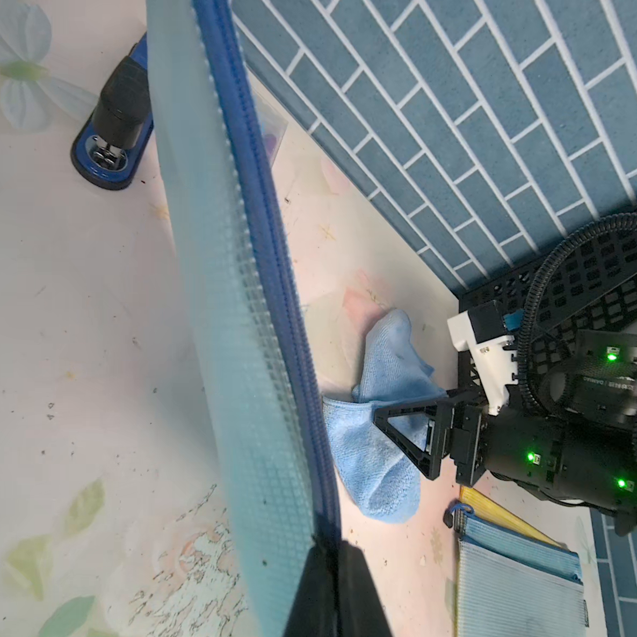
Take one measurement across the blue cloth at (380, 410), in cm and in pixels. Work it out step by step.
Real size ≈ 22.1 cm
Edges: (357, 505), (404, 313)
Apparent size = √((404 - 357)² + (505 - 313)²) = 198 px
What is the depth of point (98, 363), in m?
0.24
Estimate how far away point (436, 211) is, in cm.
55.3
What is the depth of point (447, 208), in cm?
54.3
